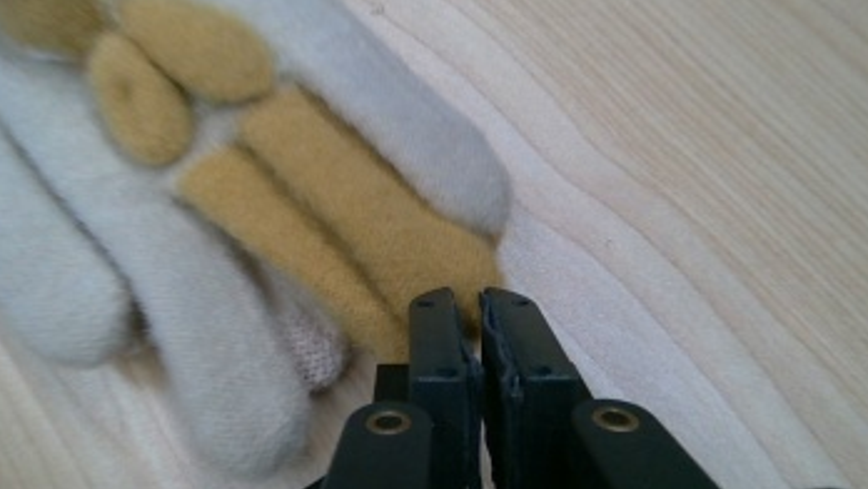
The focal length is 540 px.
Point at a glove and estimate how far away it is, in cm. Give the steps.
Position in the image: (81, 250)
Endpoints: (17, 330), (138, 165)
Span in the image = √((138 − 17)² + (330 − 165)²) = 205 px
Real span ≈ 3.8 cm
Depth = focal length × real span ÷ span in the image = 540 × 3.8 ÷ 205 = 10.0 cm
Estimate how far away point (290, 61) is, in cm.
11.3
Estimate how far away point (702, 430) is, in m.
0.12
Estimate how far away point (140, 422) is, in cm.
11.8
